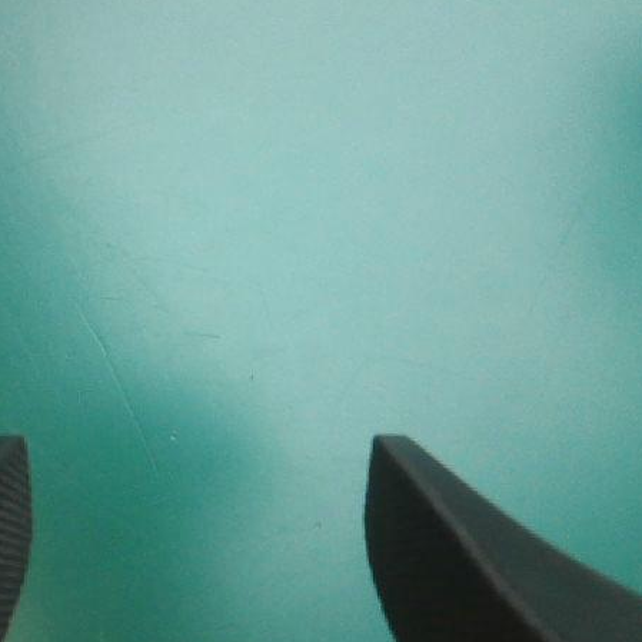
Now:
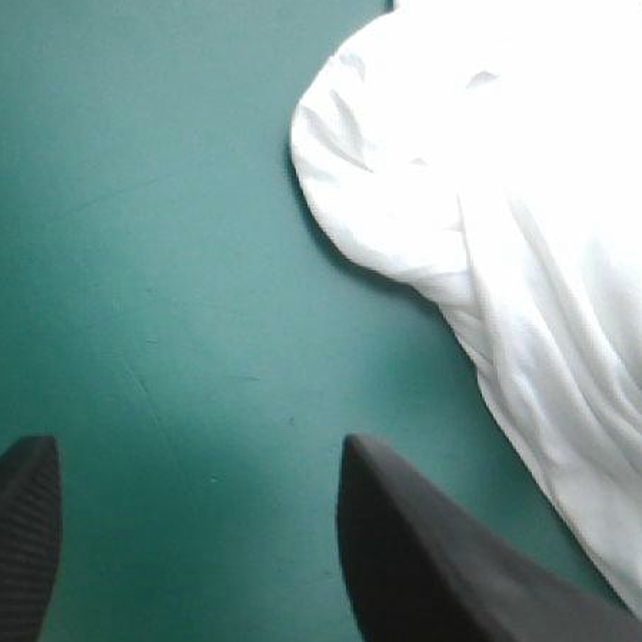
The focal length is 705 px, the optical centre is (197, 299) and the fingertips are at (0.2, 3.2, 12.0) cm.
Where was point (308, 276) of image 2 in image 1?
[272, 230]
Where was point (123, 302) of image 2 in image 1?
[82, 256]
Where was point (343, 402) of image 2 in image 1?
[305, 357]
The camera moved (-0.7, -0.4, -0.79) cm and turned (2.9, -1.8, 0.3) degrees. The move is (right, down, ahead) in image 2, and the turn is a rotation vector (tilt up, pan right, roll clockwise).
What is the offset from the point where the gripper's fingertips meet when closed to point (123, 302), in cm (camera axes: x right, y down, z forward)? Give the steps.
Same point in image 1: (82, 256)
Lens distortion: small
With the camera's turn undone = (82, 256) rotated by (-2.9, 1.8, -0.3) degrees = (105, 292)
Parallax in x = 105 - 123 = -18 px
Pixels from centre = 105 - 197 = -92 px
Depth = (focal length * move right - pixels from centre * move ahead) / parallax = (705 * (-0.7) - (-92) * (-0.79)) / (-18) = (-493.5 - 72.68) / (-18) = -566.18 / (-18) = 31.5 cm
Right of the camera = (x - centre x) * depth / focal length = (123 - 197) * 31.5 / 705 = -3.3 cm
Down from the camera = (y - centre y) * depth / focal length = (302 - 299) * 31.5 / 705 = 0.1 cm
From the fingertips = (right, down, depth) - fingertips = (-3.3, 0.1, 31.5) - (0.2, 3.2, 12.0) = (-3.5, -3.1, 19.5) cm
Between the fingers? no
